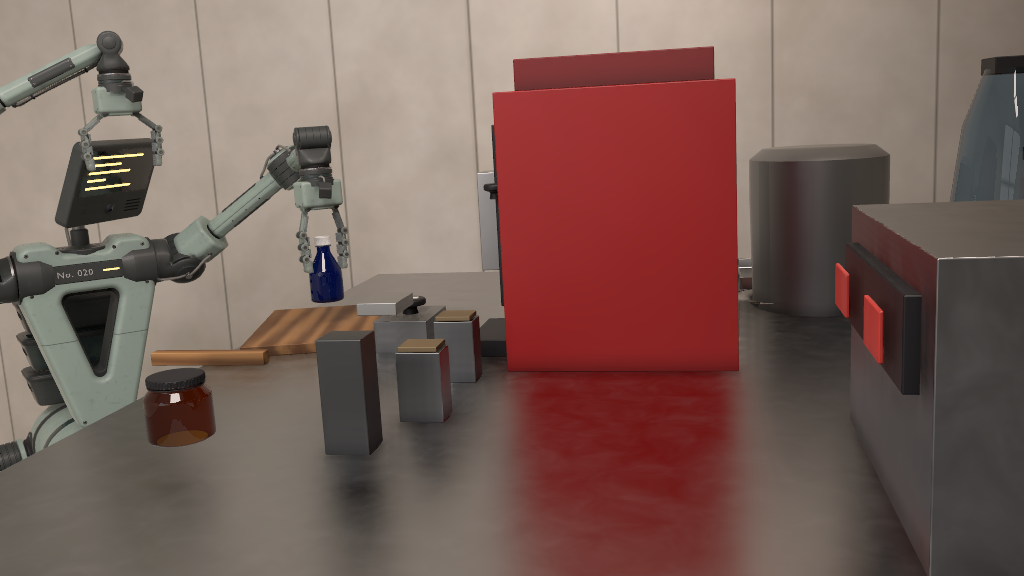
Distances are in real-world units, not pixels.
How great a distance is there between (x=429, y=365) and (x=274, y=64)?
1.850 meters

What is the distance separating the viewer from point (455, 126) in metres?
2.819

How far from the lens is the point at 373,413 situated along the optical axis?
48.41 inches

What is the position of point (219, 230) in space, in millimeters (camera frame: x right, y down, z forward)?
(-681, -134, 2244)

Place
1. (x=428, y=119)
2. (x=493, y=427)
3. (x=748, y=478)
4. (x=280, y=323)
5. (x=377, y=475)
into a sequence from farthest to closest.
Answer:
(x=428, y=119) > (x=280, y=323) > (x=493, y=427) > (x=377, y=475) > (x=748, y=478)

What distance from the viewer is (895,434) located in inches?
37.69

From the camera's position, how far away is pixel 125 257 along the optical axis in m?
2.168

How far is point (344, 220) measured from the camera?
9.630ft

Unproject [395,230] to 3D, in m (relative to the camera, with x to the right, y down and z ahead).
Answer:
(-0.352, -0.174, 2.911)

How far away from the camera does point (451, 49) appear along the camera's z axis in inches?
109.48

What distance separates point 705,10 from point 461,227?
92.4 cm

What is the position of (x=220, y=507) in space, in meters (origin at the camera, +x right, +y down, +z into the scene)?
(-0.324, 0.244, 1.072)

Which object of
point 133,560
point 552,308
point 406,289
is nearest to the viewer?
point 133,560

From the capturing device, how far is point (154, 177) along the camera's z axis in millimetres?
3026

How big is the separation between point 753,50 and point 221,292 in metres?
1.766

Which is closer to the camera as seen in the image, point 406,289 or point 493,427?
point 493,427

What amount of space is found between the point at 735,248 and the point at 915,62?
141.4 centimetres

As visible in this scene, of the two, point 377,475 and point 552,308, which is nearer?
point 377,475

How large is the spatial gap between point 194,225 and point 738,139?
146.2 cm

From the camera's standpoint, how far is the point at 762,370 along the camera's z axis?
59.32 inches

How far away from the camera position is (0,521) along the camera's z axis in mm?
1066

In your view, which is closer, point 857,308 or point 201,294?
point 857,308

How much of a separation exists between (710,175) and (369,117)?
161.3cm
